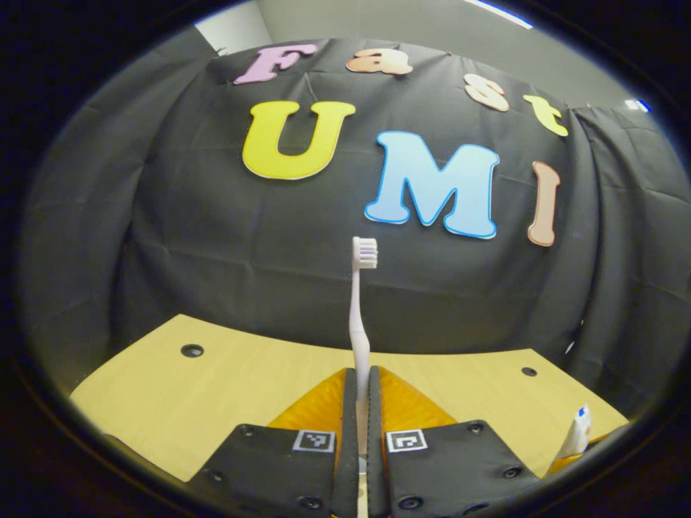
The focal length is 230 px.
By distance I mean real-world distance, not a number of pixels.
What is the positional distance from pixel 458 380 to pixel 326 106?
85.2cm

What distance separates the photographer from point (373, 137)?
0.54m

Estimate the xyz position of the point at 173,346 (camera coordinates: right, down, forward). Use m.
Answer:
(-0.371, 0.206, 0.354)

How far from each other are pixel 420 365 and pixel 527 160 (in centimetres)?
75.0

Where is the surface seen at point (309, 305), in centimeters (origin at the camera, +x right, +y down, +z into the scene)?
(-9.3, 13.6, 58.0)

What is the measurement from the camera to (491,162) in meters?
0.53

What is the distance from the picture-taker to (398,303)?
22.59 inches

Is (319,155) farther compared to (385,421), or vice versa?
(319,155)

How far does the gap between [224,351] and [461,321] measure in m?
0.61

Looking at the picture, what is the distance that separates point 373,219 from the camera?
1.837ft

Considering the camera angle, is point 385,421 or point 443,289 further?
point 443,289

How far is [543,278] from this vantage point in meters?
0.50

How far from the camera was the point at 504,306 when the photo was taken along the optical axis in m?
0.57

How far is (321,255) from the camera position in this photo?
0.57 metres

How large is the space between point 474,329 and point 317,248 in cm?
52.8

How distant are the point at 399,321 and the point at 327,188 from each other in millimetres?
430

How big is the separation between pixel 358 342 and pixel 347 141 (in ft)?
1.91

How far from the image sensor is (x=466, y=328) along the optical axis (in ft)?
1.90

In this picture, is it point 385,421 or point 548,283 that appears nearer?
point 385,421

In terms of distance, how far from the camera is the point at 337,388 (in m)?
0.10

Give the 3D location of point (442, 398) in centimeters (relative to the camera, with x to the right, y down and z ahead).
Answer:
(17.3, 28.6, 31.7)
